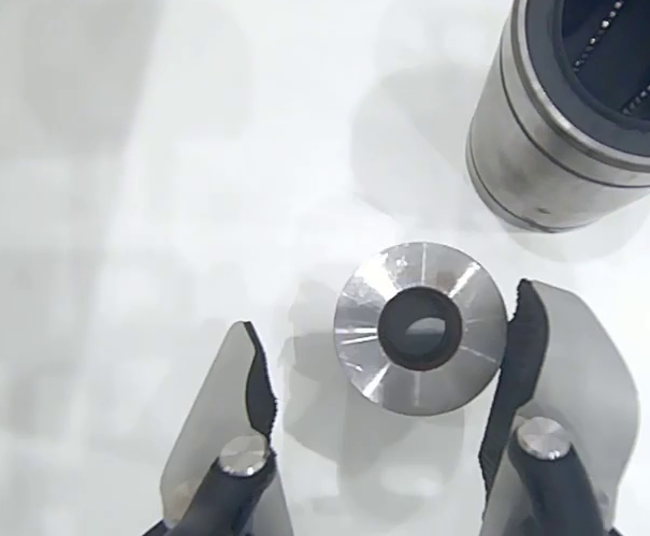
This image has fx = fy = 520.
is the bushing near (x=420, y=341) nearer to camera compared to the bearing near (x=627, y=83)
Yes.

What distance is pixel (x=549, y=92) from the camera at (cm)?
About 8.9 cm.

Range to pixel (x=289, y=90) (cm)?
About 17.0 cm.

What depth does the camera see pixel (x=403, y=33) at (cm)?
About 16.5 cm.

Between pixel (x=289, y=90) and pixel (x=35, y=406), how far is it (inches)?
About 5.2 in.

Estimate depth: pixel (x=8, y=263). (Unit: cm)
About 18.2 cm.

